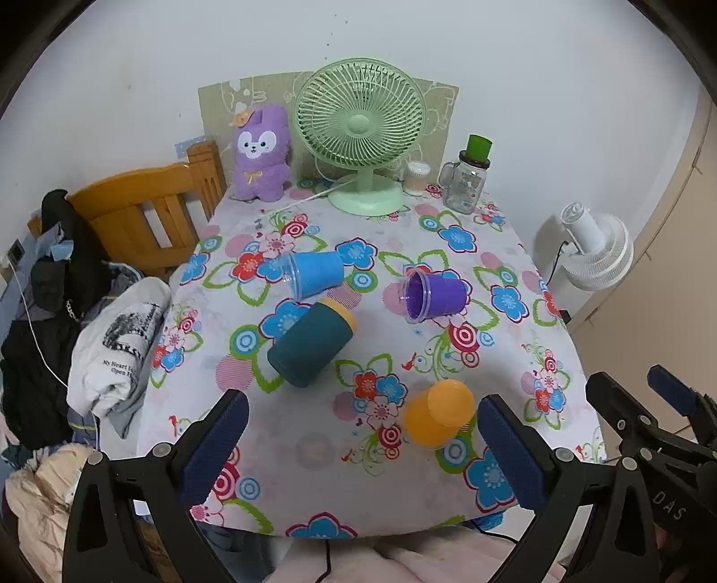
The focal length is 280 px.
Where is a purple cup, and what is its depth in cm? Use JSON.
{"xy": [426, 294], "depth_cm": 36.7}
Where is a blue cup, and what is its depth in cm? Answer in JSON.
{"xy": [309, 274], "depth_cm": 38.7}
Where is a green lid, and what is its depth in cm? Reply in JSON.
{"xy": [479, 146], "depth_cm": 48.1}
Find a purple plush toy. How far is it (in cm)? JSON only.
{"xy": [260, 144], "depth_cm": 49.5}
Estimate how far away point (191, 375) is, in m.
0.339
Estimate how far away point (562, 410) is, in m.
0.338
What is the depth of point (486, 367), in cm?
38.0
